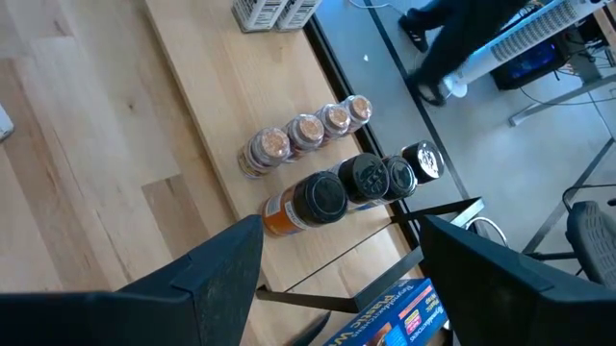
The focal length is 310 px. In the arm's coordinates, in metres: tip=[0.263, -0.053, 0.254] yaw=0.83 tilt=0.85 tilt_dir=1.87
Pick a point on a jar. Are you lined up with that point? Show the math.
Jar: pixel (309, 207)
Where the gripper would land if lowered straight down: (198, 265)
Offset right in the picture ≈ 0.053 m
Offset up in the picture ≈ 0.039 m
Picture right, in the arm's axes = (cos(yaw), sin(yaw)) = (cos(0.83), sin(0.83)) = (0.675, 0.738)
Picture up, in the arm's axes = (-sin(yaw), cos(yaw)) = (-0.738, 0.675)
Move = offset right * picture right + offset up * picture up = 0.053 * (0.675, 0.738) + 0.039 * (-0.738, 0.675) = (0.007, 0.065) m
New position = tip + move = (0.263, -0.053) + (0.007, 0.065) = (0.270, 0.012) m
Distance to move = sqrt(0.007^2 + 0.065^2) = 0.065 m
Lined up (within 0.02 m)? 0.065 >= 0.02, so no
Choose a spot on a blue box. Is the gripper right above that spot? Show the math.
Blue box: pixel (402, 318)
Where the gripper would land if lowered straight down: (198, 265)
Offset right in the picture ≈ 0.235 m
Offset up in the picture ≈ -0.058 m
Picture right, in the arm's axes = (cos(yaw), sin(yaw)) = (cos(0.83), sin(0.83)) = (0.675, 0.738)
Picture up, in the arm's axes = (-sin(yaw), cos(yaw)) = (-0.738, 0.675)
Move = offset right * picture right + offset up * picture up = 0.235 * (0.675, 0.738) + (-0.058) * (-0.738, 0.675) = (0.201, 0.134) m
New position = tip + move = (0.263, -0.053) + (0.201, 0.134) = (0.464, 0.081) m
Distance to move = sqrt(0.201^2 + 0.134^2) = 0.242 m
Lined up (within 0.02 m)? 0.242 >= 0.02, so no
